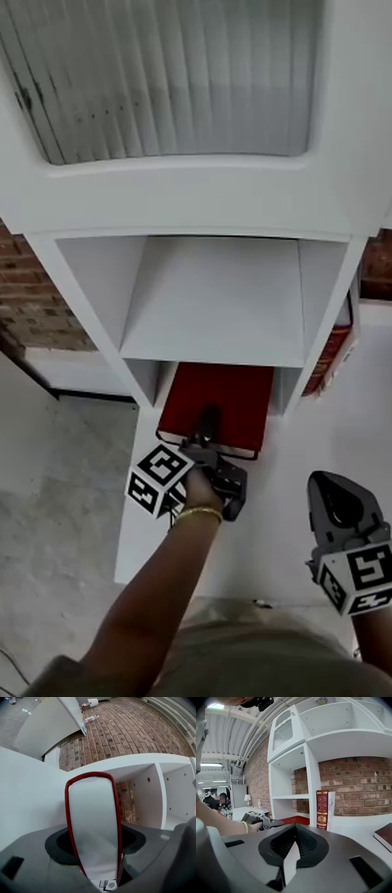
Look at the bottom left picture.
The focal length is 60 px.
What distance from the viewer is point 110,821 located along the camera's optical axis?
0.066 meters

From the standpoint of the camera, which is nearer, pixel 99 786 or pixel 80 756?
pixel 99 786

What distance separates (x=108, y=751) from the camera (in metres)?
0.420

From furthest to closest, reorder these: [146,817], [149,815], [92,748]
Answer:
[92,748] > [146,817] > [149,815]

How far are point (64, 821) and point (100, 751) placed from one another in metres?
0.558

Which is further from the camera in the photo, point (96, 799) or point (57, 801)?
point (57, 801)

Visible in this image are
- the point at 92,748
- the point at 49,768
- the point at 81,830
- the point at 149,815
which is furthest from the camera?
the point at 92,748

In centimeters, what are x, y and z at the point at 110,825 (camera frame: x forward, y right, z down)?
(6.5, 1.5, 3.7)

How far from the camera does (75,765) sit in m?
0.495

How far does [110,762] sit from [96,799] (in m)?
0.107

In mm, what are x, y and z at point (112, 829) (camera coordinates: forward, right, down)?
(65, 18, 43)

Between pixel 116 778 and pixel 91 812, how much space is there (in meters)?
0.199

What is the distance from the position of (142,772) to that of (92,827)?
22.9cm

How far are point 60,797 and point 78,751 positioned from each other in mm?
584

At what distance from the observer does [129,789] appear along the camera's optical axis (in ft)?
1.294

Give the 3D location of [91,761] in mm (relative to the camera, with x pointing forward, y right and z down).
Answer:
(458, -61, -292)

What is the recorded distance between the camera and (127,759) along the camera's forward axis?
0.116 meters

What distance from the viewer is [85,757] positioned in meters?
0.469

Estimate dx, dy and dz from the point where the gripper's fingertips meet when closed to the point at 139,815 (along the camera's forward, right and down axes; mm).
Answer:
(146, 208, 56)

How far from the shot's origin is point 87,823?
6.6 centimetres

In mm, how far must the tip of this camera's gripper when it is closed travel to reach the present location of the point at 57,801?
106

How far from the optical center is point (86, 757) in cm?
46.6

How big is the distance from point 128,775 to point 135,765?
91mm

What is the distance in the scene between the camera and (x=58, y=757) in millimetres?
541

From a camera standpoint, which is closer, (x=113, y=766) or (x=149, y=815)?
(x=113, y=766)

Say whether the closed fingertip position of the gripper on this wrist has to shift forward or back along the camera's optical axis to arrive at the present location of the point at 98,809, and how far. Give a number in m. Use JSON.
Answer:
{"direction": "back", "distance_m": 0.044}

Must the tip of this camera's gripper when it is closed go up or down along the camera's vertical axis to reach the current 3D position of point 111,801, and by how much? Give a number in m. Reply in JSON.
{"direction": "up", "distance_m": 0.043}
